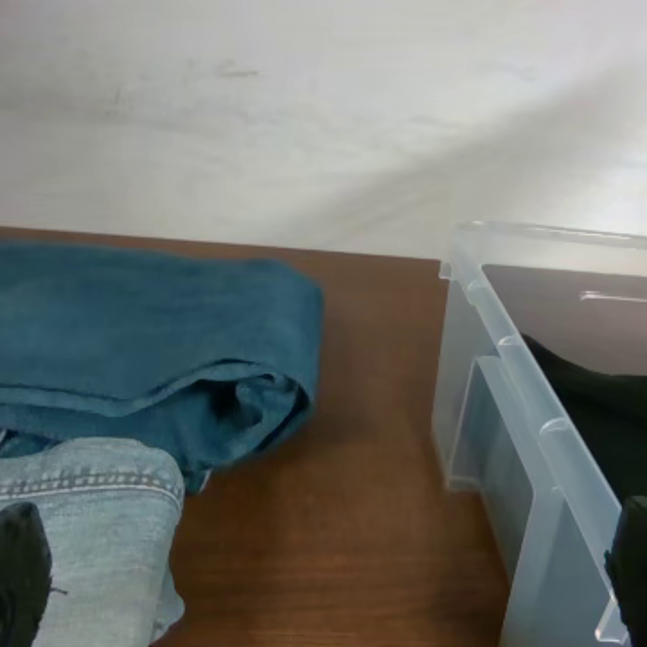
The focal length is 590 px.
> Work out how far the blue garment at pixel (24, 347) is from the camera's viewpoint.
about 328 mm
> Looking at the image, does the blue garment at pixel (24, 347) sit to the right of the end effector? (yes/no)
no
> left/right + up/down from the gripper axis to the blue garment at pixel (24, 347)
left 176 mm; down 83 mm
